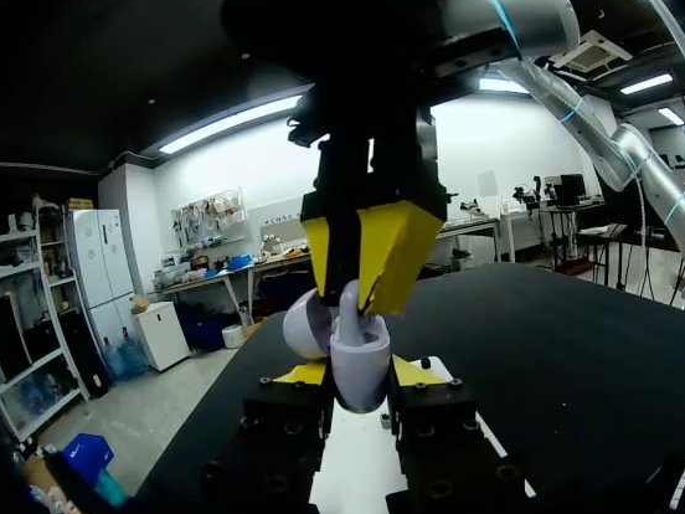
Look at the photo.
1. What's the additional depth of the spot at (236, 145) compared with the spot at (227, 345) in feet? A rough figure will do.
2 feet
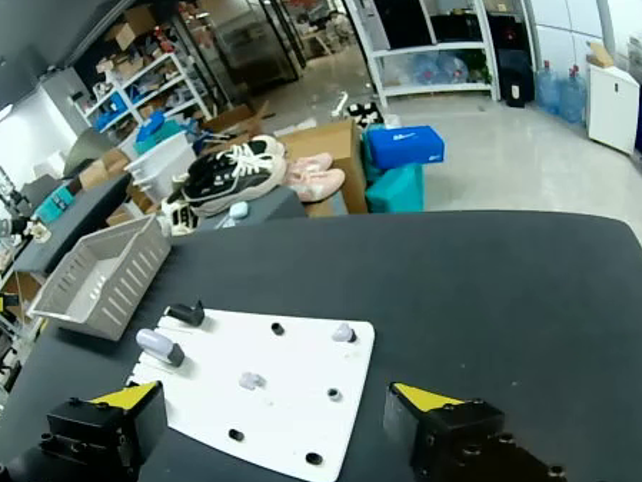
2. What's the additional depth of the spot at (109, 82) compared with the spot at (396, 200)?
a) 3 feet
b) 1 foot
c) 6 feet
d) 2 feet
c
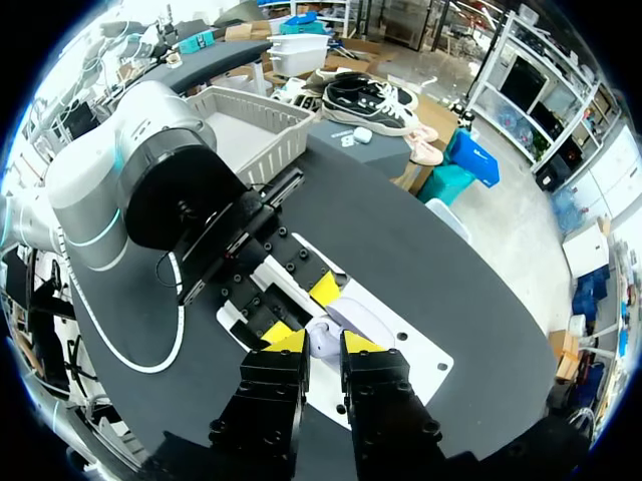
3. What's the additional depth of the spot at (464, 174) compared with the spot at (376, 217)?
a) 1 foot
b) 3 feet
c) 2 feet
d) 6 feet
c
